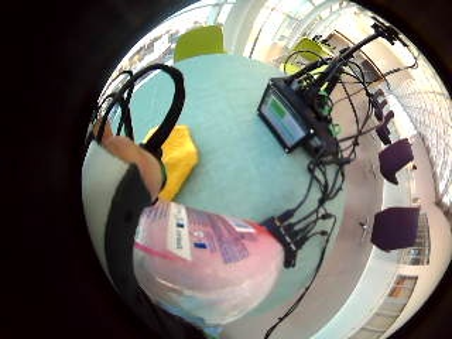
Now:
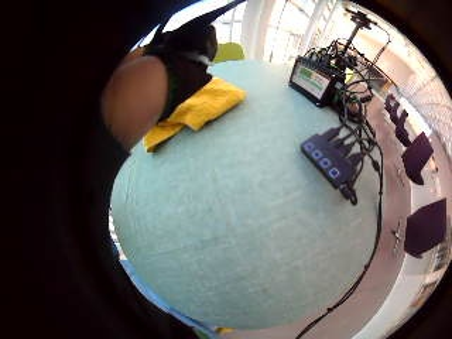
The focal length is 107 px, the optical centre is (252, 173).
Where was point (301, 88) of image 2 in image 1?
[271, 124]
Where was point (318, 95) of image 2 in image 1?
[288, 142]
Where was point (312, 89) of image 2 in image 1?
[283, 133]
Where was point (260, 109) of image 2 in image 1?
[218, 174]
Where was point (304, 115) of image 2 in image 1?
[267, 175]
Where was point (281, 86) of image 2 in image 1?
[249, 118]
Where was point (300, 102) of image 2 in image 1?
[266, 150]
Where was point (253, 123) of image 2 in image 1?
[211, 198]
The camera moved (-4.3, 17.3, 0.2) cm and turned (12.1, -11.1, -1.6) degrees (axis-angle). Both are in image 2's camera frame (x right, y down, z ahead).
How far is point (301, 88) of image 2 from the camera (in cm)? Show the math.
In image 1: (271, 124)
Lens distortion: too large to triangulate
Estimated depth ~ 22.3 cm
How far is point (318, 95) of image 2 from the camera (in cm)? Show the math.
In image 1: (288, 142)
Lens distortion: too large to triangulate
Estimated depth ~ 19.5 cm
